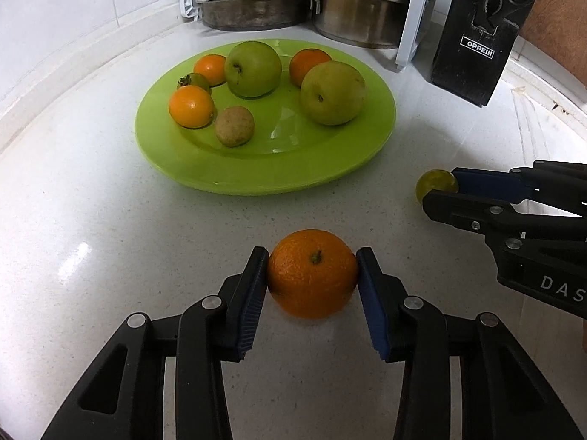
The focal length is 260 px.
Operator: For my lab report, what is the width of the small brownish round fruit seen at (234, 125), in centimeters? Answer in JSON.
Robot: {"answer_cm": 2.8}
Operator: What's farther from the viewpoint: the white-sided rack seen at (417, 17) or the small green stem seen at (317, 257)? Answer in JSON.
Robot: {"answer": "white-sided rack"}
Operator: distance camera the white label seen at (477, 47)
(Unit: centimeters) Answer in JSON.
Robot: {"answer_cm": 22.3}
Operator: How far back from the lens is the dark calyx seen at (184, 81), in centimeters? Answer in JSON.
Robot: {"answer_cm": 18.9}
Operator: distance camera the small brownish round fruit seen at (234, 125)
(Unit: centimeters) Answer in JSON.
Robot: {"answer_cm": 16.8}
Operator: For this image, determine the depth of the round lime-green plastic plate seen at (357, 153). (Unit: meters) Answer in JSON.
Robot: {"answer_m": 0.169}
